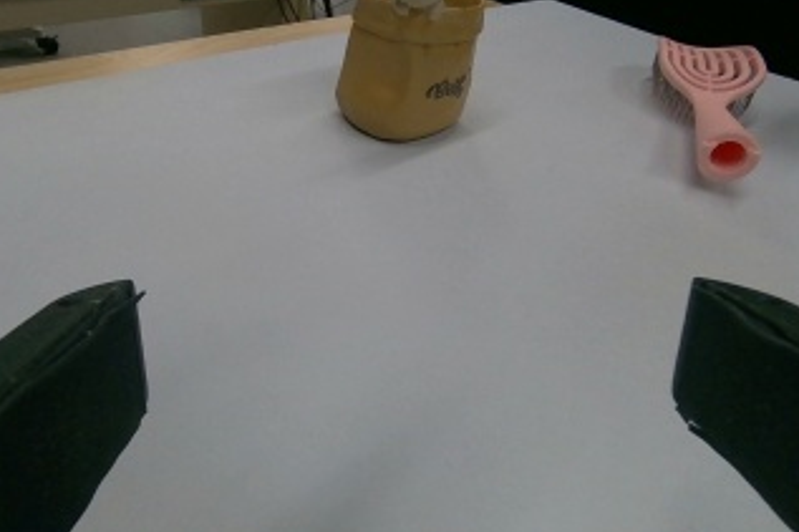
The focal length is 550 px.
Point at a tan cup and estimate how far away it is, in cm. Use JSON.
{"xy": [407, 56], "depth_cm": 30.3}
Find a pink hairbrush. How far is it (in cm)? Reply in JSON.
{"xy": [709, 79], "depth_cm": 39.3}
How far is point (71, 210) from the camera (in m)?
0.256
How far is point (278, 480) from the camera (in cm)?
16.4
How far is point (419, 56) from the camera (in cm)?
30.3
